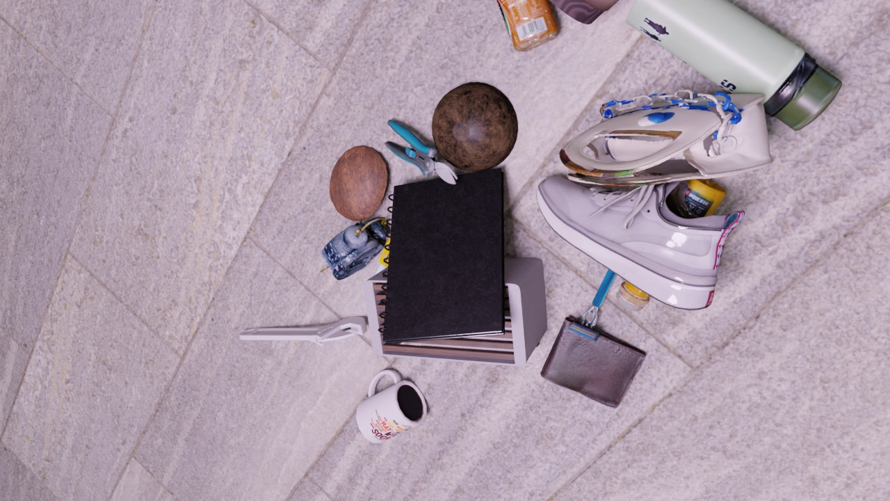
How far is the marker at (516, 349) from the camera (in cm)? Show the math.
Edges: (452, 345), (538, 345)
True span parallel to the image plane ≈ 13.0 cm
Span in the image = 538 - 452 = 86 px
Focal length ≈ 640 px
Distance from the camera = focal length * true span / span in the image = 640 * 13.0 / 86 = 96.7 cm
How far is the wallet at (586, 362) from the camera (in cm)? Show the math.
Edges: (552, 345), (631, 383)
True span parallel to the image plane ≈ 12.4 cm
Span in the image = sqrt((631 - 552)^2 + (383 - 345)^2) = 88 px
Distance from the camera = focal length * true span / span in the image = 640 * 12.4 / 88 = 90.2 cm
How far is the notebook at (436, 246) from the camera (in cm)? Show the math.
Edges: (442, 180), (442, 339)
True span parallel to the image plane ≈ 21.1 cm
Span in the image = 339 - 180 = 159 px
Distance from the camera = focal length * true span / span in the image = 640 * 21.1 / 159 = 84.9 cm
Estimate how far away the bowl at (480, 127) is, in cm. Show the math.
Edges: (473, 82), (473, 172)
True span parallel to the image plane ≈ 12.1 cm
Span in the image = 172 - 82 = 90 px
Distance from the camera = focal length * true span / span in the image = 640 * 12.1 / 90 = 86.0 cm
